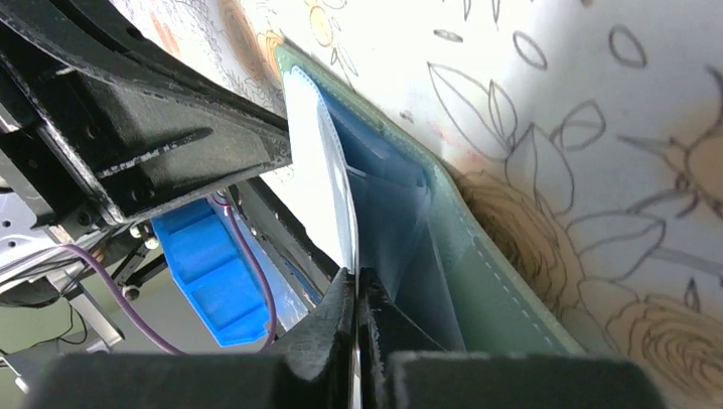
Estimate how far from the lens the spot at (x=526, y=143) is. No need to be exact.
8 centimetres
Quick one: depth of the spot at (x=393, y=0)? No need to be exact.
9 centimetres
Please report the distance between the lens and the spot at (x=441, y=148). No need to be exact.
10 centimetres
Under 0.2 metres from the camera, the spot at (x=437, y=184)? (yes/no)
yes
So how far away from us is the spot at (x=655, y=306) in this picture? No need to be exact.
7 centimetres
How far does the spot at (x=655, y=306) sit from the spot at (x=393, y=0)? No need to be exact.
8 centimetres
